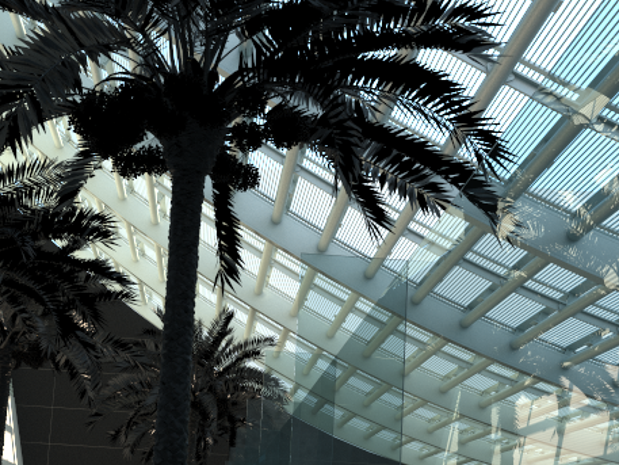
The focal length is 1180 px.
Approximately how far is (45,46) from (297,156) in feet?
33.1

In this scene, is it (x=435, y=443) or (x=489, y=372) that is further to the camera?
(x=435, y=443)

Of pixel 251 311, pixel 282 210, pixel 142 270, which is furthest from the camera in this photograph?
pixel 142 270

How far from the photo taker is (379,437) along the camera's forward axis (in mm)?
5370

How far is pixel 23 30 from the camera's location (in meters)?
21.4

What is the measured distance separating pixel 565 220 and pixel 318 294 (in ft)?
8.10

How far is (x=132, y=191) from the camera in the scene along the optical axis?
27.8 metres

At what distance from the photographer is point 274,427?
816cm

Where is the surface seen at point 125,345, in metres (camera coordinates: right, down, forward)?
(-3.27, 2.00, 20.71)

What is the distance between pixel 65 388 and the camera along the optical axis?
38.5m

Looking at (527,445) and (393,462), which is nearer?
(527,445)

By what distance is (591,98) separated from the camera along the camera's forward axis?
303 cm

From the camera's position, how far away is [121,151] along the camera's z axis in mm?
9060

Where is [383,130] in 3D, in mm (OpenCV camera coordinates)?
(561, -761, 9178)

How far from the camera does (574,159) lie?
3120 millimetres

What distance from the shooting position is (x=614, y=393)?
266cm

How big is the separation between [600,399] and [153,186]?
2204 centimetres

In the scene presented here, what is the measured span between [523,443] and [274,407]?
495 cm

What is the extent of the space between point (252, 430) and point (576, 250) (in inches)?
323

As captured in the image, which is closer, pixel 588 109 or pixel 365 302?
pixel 588 109

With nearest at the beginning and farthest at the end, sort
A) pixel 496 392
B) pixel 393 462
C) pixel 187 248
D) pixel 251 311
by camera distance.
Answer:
1. pixel 496 392
2. pixel 393 462
3. pixel 187 248
4. pixel 251 311

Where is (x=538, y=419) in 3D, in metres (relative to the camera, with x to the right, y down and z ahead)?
(0.62, 0.51, 3.23)

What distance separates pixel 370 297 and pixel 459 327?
124cm
